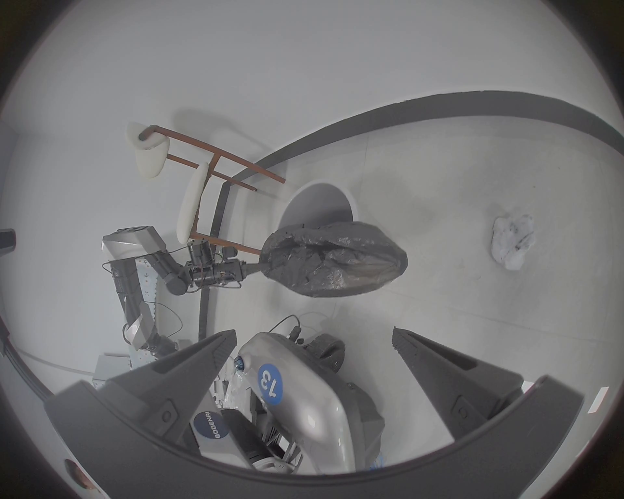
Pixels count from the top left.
The point at (x=404, y=125) lies at roughly 16.9 inches from the camera.
The distance between the lens and the point at (x=322, y=367) is 12.0 inches.
From the look of it, the point at (x=264, y=389) is 12.3 inches from the camera.
